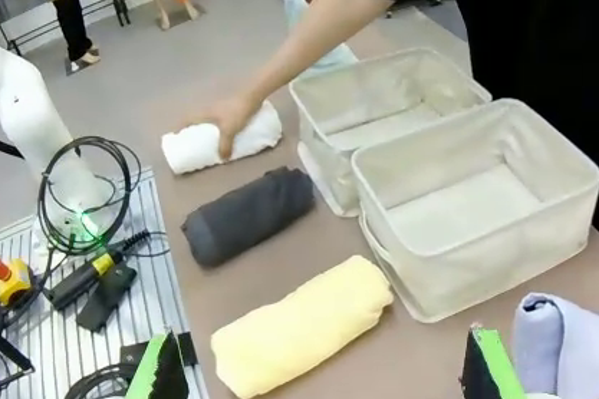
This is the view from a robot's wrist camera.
Give me the width of the yellow roll at (282, 339), please. No need to be exact.
Answer: 9 cm.
how long is the thing, the yellow roll at (282, 339)
No need to be exact.
Answer: 24 cm.
How far does the yellow roll at (282, 339) lie from the point of view of this shot? No need to be exact.
Answer: 60 cm.
